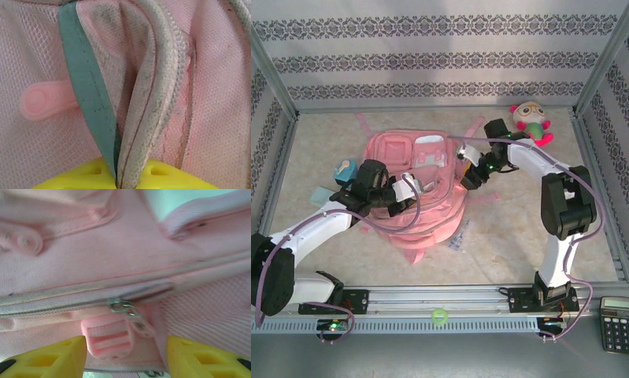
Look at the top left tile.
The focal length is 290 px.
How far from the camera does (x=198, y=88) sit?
0.375ft

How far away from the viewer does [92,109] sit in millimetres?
97

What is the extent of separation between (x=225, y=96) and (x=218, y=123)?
11 millimetres

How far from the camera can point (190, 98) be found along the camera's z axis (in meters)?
0.114

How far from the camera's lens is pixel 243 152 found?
10.4 centimetres

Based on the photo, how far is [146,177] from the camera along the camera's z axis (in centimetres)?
7.9

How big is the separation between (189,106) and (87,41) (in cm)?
4.7

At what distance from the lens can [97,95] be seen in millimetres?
99

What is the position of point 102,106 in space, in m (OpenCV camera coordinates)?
(-0.008, 0.004, 0.097)

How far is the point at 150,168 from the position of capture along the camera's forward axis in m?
0.085

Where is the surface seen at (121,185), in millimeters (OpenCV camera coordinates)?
(-1, 23, 76)

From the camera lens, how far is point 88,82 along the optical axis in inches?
4.05

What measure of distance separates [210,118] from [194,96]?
0.011 metres

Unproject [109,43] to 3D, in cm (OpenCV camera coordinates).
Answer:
(-0.6, -2.0, 11.0)

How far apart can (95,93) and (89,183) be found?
0.033 m

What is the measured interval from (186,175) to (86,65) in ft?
0.171

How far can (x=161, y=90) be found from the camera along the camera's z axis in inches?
3.30

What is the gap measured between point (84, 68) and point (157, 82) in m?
0.033
